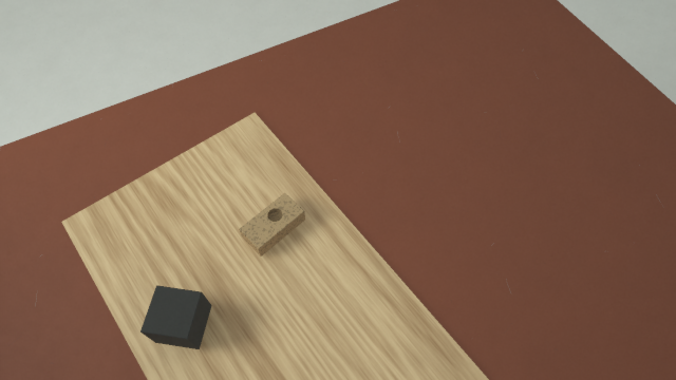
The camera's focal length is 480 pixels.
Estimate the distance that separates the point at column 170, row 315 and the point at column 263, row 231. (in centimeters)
13 cm
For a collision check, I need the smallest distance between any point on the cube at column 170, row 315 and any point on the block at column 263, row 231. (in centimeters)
8 cm
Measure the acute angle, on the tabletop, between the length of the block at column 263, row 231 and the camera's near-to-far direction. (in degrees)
46°
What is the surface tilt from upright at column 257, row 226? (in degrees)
90°
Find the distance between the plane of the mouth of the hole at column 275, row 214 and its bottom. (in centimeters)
1 cm
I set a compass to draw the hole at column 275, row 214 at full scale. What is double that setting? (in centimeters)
2 cm
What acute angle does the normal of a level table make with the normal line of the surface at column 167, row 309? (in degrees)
0°
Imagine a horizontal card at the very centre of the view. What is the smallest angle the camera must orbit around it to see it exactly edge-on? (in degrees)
60°
